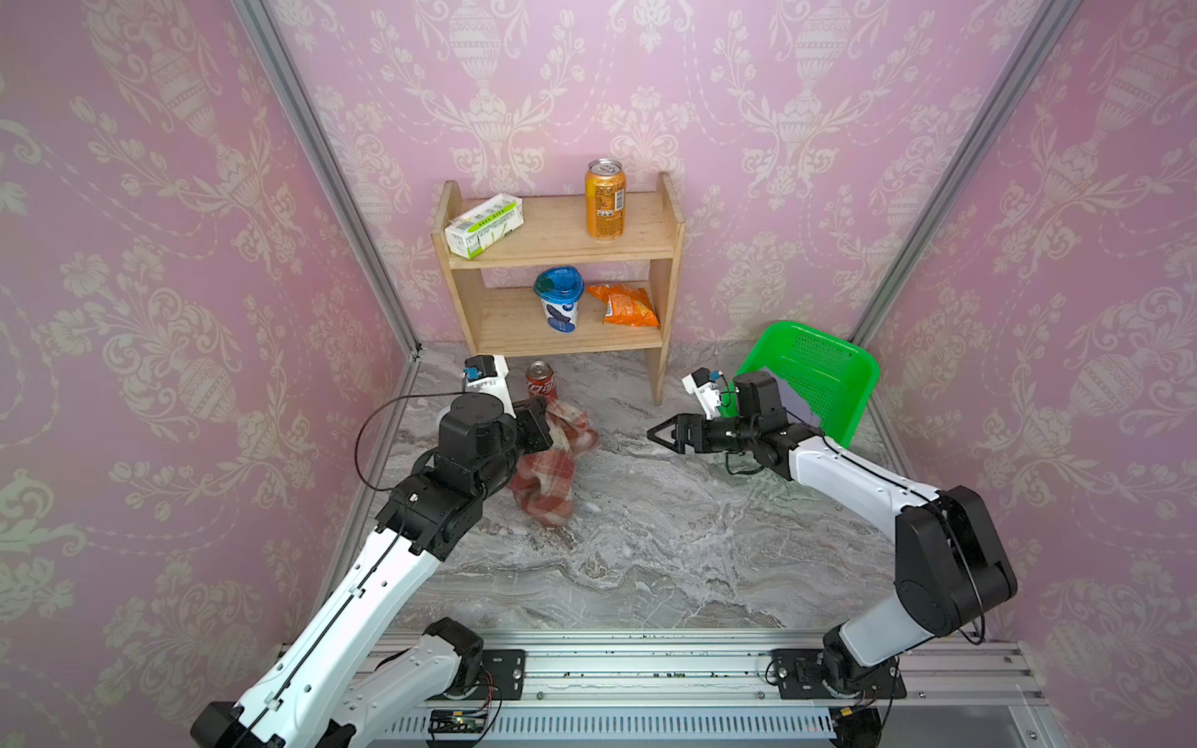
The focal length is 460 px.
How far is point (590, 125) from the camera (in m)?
0.839
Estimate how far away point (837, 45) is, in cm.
74.6
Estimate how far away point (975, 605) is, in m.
0.452
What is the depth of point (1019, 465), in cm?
78.0
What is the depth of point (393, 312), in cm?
114.5
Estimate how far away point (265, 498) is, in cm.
75.1
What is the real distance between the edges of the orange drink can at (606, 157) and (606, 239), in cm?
12.2
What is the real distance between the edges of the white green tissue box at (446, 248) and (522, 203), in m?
0.153
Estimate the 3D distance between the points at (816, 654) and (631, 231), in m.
0.780
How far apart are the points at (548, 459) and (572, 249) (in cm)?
34.9
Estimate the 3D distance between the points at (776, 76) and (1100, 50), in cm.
42.9
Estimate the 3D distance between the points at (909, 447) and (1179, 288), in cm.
56.4
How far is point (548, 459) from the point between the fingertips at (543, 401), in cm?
10.1
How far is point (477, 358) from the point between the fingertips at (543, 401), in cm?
14.8
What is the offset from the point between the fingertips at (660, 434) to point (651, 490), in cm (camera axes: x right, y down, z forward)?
-0.7, 12.9, 11.3
